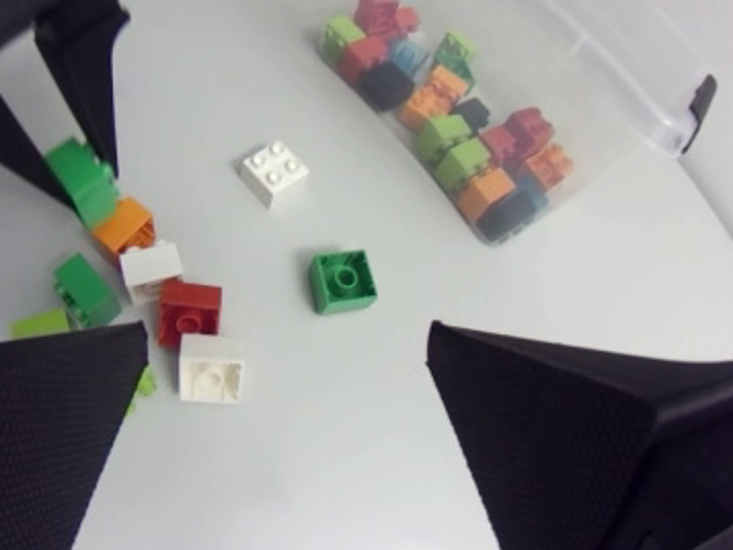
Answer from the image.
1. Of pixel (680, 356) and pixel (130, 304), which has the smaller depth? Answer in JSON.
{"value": "pixel (130, 304)"}
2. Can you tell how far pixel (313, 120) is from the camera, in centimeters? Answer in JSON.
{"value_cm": 34.0}
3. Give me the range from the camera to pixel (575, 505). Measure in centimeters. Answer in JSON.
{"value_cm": 5.7}
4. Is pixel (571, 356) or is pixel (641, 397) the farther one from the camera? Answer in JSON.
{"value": "pixel (571, 356)"}
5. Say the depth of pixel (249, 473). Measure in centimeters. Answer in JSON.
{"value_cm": 23.1}
